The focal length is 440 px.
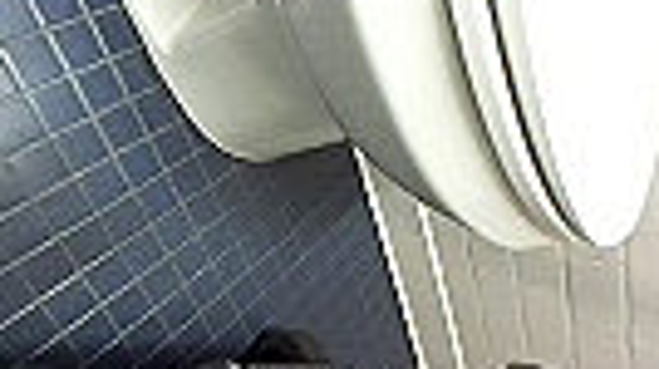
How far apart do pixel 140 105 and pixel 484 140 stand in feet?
1.42

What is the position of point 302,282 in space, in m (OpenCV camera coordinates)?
(-0.049, 0.174, 0.768)

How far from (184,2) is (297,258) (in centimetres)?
43.2

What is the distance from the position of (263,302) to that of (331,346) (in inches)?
8.23

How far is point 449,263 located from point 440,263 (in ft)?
0.07

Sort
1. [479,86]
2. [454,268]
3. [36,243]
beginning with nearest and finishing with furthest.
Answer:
[479,86]
[36,243]
[454,268]

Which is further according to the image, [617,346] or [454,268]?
[454,268]

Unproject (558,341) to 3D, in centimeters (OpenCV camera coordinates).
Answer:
(39.8, 27.6, 79.2)

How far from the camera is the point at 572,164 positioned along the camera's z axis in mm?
293

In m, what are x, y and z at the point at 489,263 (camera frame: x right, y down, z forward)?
(0.284, 0.142, 0.810)

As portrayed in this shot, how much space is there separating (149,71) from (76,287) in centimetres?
28.5

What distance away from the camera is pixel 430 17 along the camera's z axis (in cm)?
24.8

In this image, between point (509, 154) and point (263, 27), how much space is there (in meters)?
0.29

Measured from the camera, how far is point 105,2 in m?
0.52

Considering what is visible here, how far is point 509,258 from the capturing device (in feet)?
2.56

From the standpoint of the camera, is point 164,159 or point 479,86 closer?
point 479,86

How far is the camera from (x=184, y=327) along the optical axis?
0.60 metres

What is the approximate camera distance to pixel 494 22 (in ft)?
0.78

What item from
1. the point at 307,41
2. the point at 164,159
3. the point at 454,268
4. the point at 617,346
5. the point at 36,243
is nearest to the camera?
the point at 307,41

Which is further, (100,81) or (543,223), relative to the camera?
(100,81)

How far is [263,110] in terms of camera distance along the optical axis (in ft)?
1.75

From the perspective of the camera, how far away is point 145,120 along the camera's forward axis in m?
0.55

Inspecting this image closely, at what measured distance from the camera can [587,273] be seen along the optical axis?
0.70 metres
